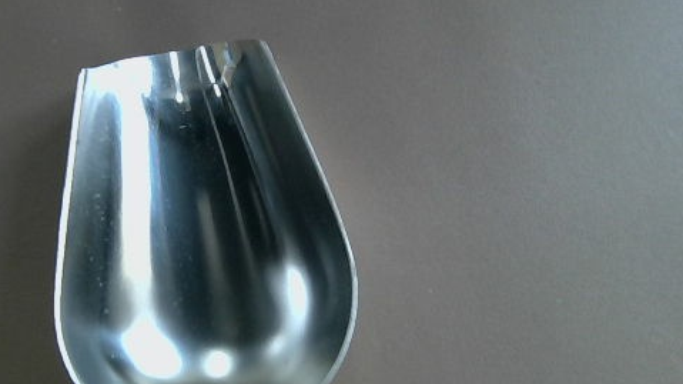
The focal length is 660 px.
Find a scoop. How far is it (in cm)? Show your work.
Location: (207, 294)
Edges: (56, 303), (355, 303)
Size in the image = 355 - 56 = 299 px
True size ≈ 9.8 cm
Depth = focal length · true size / size in the image = 660 · 9.8 / 299 = 21.6 cm
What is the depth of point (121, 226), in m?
0.24
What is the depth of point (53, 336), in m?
0.25
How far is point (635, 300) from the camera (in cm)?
24.3
